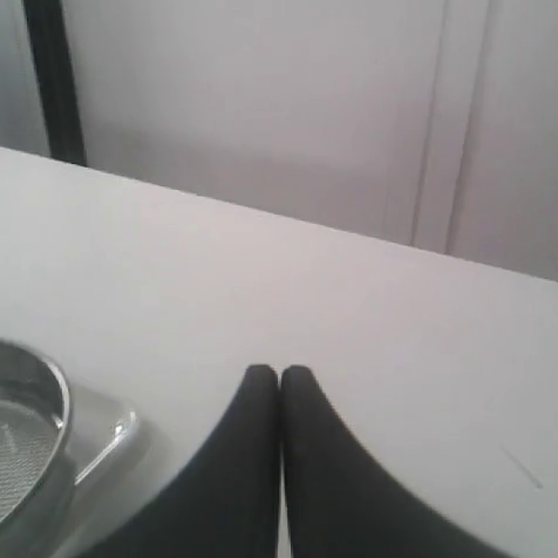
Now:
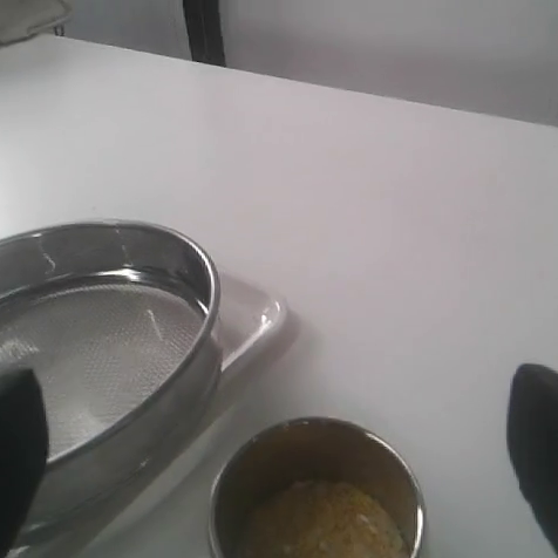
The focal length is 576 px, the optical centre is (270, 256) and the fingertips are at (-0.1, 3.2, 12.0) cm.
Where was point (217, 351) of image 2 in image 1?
[71, 465]
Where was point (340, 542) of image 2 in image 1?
out of view
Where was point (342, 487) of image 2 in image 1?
out of view
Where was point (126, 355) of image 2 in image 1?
out of view
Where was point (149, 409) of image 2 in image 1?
[1, 535]
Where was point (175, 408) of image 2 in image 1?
[28, 530]
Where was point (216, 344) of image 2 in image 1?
[70, 458]
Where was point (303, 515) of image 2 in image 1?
out of view
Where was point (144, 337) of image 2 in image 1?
out of view
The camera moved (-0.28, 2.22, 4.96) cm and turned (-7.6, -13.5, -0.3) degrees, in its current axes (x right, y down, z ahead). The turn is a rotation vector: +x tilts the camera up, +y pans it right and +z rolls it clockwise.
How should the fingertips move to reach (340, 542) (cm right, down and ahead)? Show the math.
Match in image 1: out of view, so can't triangulate
Depth ~ 21.1 cm
Right of the camera = (x - centre x) * depth / focal length = (340 - 270) * 21.1 / 576 = 2.6 cm
Down from the camera = (y - centre y) * depth / focal length = (542 - 256) * 21.1 / 576 = 10.5 cm
Offset = (right, down, depth) - fingertips = (2.6, 10.5, 21.1) - (-0.1, 3.2, 12.0) = (2.7, 7.3, 9.1) cm
Between the fingers? no
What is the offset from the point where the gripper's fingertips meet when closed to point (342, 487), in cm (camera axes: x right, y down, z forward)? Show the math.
Match in image 1: out of view, so can't triangulate
Depth ~ 23.0 cm
Right of the camera = (x - centre x) * depth / focal length = (342 - 270) * 23.0 / 576 = 2.9 cm
Down from the camera = (y - centre y) * depth / focal length = (487 - 256) * 23.0 / 576 = 9.2 cm
Offset = (right, down, depth) - fingertips = (2.9, 9.2, 23.0) - (-0.1, 3.2, 12.0) = (3.0, 6.0, 11.0) cm
Between the fingers? no
